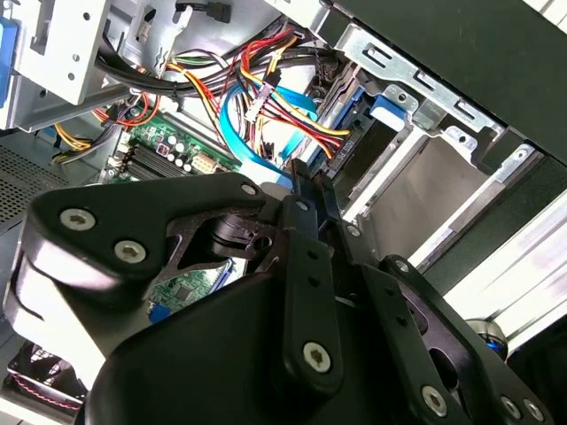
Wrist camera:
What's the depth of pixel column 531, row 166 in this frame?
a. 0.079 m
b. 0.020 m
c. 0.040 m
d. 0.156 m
d
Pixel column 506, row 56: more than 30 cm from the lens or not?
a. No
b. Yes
a
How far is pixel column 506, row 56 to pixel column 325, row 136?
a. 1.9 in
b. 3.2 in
b
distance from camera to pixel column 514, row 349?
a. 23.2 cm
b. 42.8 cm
b
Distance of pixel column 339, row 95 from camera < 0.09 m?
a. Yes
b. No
b
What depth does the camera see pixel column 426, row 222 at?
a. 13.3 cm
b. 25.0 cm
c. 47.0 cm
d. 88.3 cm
b
